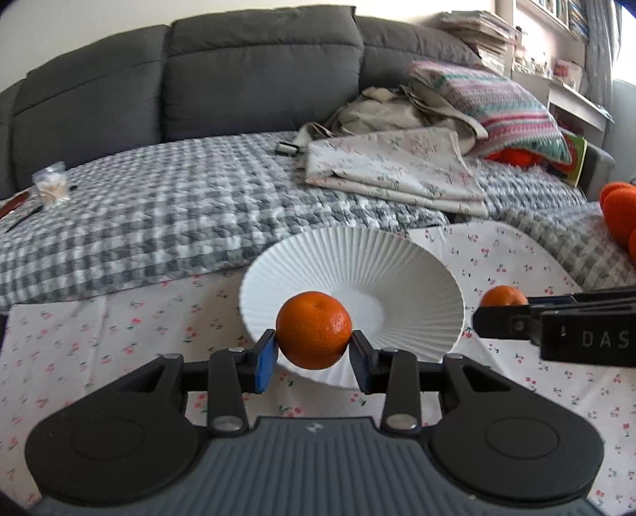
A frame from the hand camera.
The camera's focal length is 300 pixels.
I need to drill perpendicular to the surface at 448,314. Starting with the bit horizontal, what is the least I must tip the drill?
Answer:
about 57 degrees
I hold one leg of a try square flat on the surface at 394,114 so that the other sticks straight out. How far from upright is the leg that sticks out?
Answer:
about 18 degrees
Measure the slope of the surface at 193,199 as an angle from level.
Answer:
about 8 degrees
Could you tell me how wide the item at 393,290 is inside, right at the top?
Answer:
about 20.1cm
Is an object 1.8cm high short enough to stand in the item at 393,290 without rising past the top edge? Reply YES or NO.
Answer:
YES
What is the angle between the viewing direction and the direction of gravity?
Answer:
about 51 degrees
